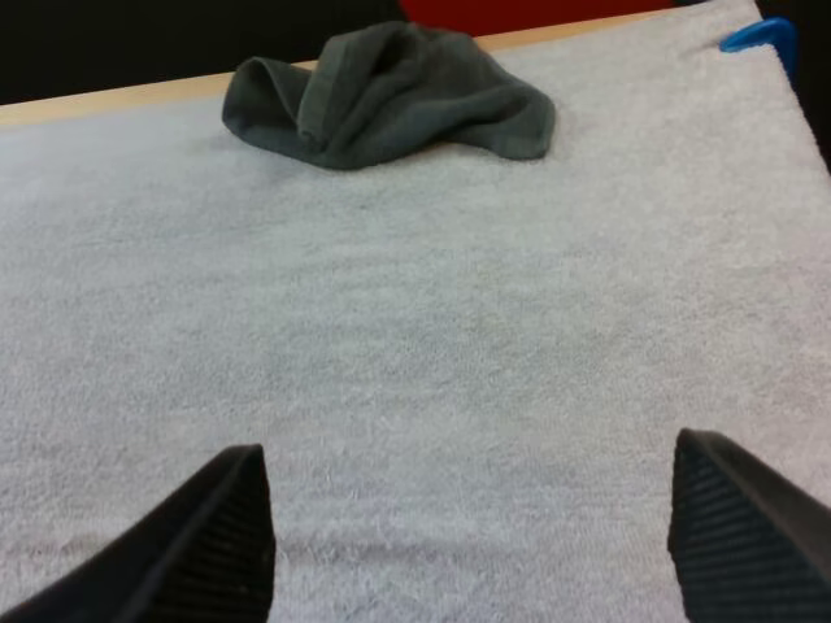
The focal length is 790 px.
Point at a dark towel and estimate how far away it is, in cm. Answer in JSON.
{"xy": [396, 87], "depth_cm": 59.1}
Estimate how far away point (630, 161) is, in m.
0.519
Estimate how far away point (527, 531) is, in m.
0.348
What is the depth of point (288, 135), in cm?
59.7
